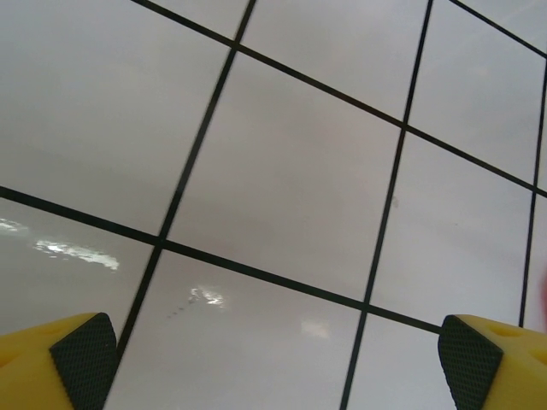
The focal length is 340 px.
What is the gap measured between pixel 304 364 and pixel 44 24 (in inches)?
7.15

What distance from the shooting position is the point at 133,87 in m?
0.14

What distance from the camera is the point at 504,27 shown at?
0.737 ft

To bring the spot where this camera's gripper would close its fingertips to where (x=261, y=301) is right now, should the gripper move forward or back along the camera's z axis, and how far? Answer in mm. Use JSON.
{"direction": "forward", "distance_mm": 54}

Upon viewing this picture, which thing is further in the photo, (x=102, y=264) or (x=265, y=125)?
(x=265, y=125)

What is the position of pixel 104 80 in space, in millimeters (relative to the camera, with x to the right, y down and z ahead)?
(-71, -54, 142)

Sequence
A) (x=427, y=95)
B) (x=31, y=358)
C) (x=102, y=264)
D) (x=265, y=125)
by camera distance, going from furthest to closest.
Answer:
(x=427, y=95) → (x=265, y=125) → (x=102, y=264) → (x=31, y=358)

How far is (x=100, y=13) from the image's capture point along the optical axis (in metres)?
0.15

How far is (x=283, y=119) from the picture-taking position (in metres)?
0.16

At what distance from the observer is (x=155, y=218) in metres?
0.14

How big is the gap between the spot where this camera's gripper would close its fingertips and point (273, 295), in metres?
0.06

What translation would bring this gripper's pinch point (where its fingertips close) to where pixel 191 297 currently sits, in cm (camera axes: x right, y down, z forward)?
(-3.4, 0.3, 4.5)

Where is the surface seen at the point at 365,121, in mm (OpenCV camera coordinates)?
(49, -45, 179)

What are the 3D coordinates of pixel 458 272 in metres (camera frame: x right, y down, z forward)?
(0.101, 0.035, 0.181)

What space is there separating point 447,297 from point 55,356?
0.574ft

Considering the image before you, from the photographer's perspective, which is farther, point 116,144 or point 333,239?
point 333,239

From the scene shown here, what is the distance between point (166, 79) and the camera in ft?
0.49

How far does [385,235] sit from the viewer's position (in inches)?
6.74

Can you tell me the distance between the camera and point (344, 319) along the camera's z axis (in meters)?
0.16

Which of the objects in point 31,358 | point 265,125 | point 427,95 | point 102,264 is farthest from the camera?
point 427,95

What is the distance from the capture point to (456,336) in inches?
3.38

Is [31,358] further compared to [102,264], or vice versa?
[102,264]

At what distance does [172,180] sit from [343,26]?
126 mm

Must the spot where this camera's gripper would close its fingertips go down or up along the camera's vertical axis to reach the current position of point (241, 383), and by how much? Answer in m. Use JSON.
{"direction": "down", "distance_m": 0.039}

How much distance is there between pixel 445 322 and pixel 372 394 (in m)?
0.09

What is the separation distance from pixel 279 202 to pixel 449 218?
0.10m

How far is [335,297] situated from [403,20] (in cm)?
16.5
